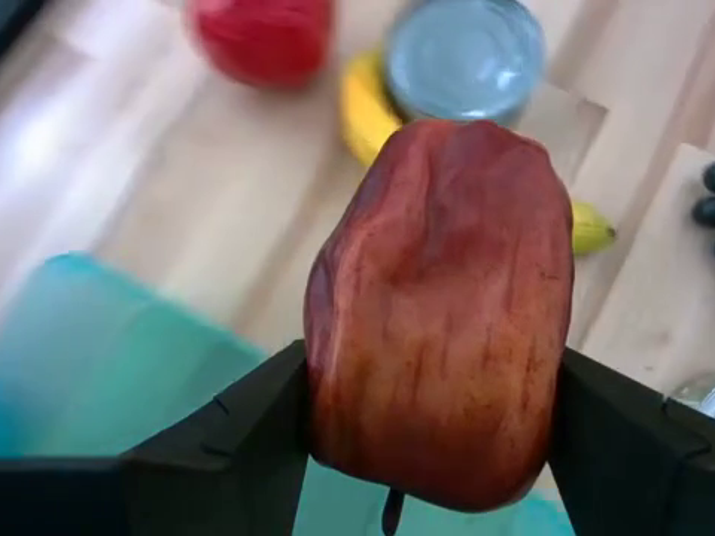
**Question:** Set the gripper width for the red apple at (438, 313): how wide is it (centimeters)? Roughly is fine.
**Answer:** 5 centimeters

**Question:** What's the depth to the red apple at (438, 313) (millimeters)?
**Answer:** 83 millimeters

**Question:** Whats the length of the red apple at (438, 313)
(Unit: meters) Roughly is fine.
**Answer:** 0.07 meters

